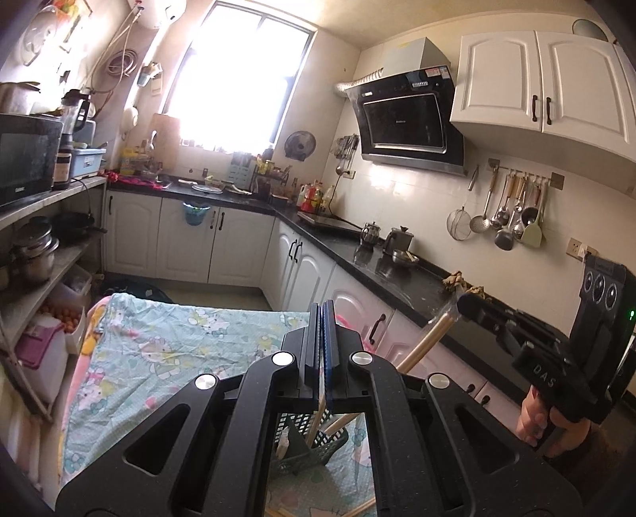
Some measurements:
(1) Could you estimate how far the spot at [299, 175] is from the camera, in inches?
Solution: Close to 88.0 in.
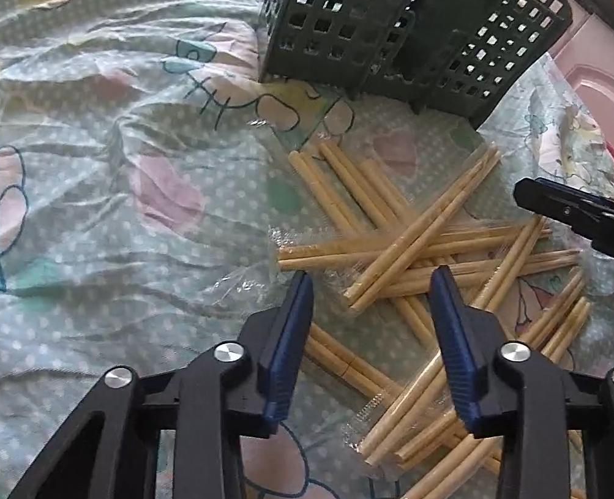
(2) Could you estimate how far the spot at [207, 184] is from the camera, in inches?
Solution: Close to 5.8 in.
